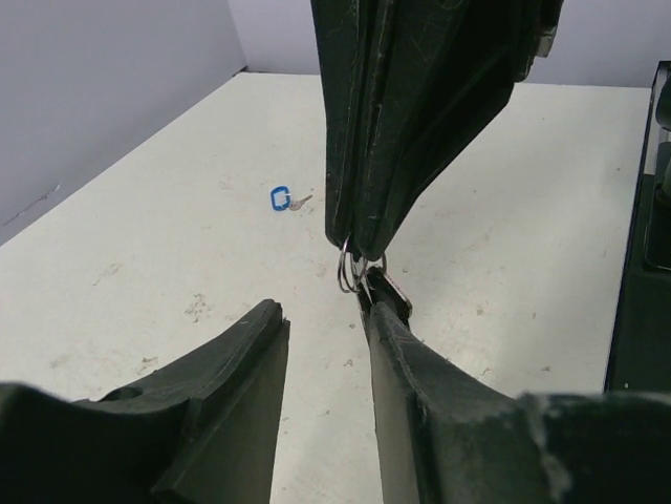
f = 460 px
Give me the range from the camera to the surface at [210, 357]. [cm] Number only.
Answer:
9.4
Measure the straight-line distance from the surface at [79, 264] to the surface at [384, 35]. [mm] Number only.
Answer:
529
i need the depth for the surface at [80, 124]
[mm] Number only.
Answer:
702
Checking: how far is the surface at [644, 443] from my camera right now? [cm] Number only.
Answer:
3.0
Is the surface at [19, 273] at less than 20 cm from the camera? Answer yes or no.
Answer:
no
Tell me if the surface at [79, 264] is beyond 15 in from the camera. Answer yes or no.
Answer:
yes
